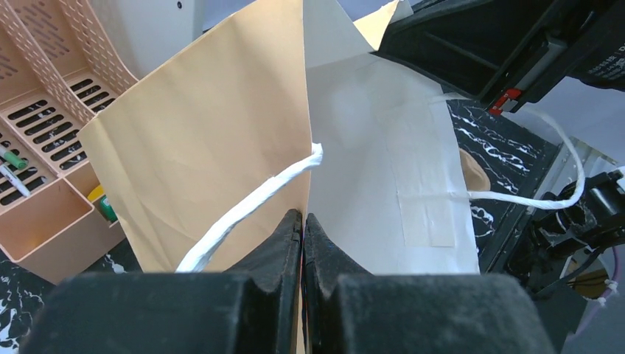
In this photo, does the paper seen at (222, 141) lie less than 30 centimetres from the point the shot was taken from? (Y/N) Y
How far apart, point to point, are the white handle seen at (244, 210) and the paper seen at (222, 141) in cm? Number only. 5.8
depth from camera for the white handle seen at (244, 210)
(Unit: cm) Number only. 11.6
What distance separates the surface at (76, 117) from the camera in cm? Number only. 50.6
